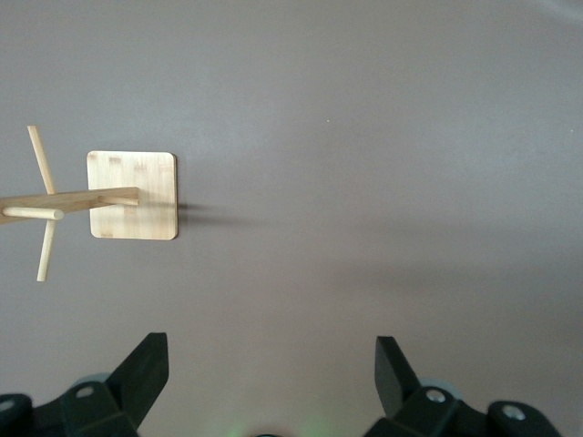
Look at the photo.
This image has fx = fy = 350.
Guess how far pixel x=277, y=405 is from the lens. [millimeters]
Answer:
Estimated at 705 millimeters.
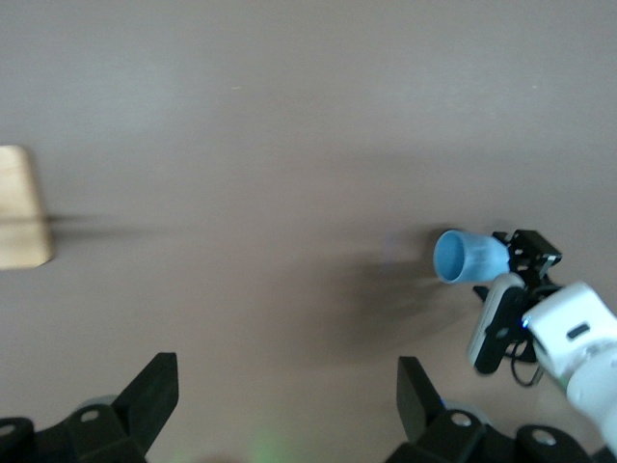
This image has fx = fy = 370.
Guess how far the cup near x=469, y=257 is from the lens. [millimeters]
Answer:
Estimated at 523 millimeters.
